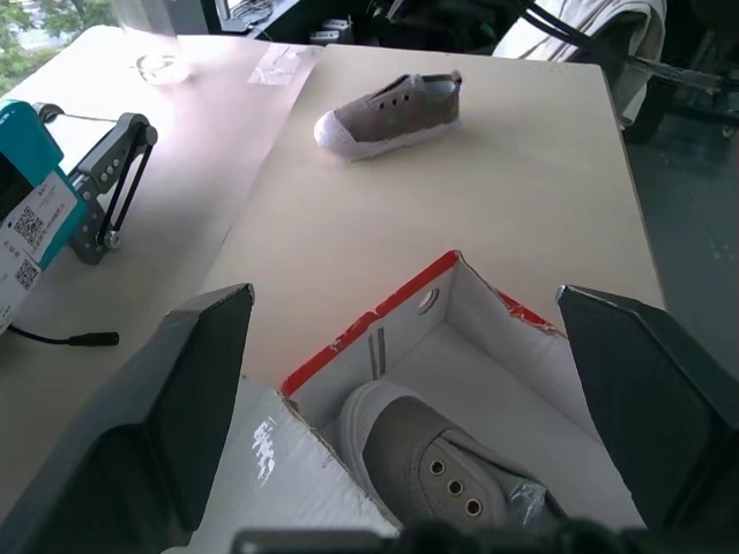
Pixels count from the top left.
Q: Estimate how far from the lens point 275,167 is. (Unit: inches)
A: 18.0 in.
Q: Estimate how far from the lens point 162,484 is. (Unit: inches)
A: 2.6 in.
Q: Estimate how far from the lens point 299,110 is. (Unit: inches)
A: 20.1 in.
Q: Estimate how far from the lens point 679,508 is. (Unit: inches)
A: 2.6 in.
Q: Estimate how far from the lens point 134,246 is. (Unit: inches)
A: 15.7 in.
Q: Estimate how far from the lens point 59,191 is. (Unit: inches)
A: 12.0 in.
